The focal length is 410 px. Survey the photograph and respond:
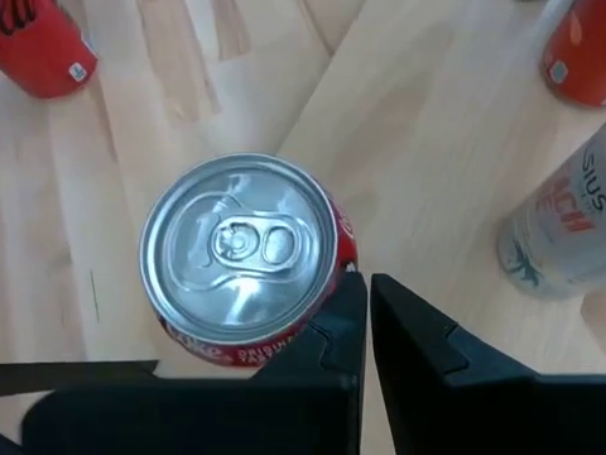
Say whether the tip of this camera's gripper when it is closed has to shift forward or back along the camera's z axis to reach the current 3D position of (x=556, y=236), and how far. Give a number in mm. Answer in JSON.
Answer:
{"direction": "forward", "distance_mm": 54}

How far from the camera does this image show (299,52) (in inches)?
13.50

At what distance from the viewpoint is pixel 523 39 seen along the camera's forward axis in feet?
0.890

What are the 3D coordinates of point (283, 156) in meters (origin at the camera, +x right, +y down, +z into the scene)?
(-0.012, -0.045, 0.261)

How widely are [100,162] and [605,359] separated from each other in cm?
37.9

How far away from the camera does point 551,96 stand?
0.835 ft

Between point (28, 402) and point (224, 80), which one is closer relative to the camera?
point (28, 402)

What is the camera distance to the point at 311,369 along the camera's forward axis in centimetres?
6.0

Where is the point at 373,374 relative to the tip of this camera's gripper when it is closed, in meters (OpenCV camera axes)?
(0.018, 0.059, 0.105)

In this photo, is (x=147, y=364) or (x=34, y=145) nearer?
(x=147, y=364)

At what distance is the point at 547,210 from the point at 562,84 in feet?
0.415

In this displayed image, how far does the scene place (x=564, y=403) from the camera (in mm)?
33

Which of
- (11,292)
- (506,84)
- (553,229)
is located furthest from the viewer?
(11,292)

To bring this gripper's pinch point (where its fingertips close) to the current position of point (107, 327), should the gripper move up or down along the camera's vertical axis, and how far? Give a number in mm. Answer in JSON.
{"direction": "down", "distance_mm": 49}

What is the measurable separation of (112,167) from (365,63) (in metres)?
0.204

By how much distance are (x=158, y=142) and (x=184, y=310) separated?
9.74 inches

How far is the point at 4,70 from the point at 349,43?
0.251m

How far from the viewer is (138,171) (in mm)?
321

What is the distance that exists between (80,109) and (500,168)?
0.323m

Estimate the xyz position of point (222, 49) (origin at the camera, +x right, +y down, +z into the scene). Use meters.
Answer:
(-0.067, -0.150, 0.352)

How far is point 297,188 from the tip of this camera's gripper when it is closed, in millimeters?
37

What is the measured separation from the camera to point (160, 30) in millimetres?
365

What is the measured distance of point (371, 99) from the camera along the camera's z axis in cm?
26.8

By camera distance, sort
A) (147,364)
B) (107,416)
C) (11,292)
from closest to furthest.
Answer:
(107,416)
(147,364)
(11,292)

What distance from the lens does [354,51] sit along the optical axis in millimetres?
282

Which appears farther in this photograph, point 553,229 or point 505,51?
point 505,51

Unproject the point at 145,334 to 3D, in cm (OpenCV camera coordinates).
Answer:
(-10.3, 7.0, 28.0)
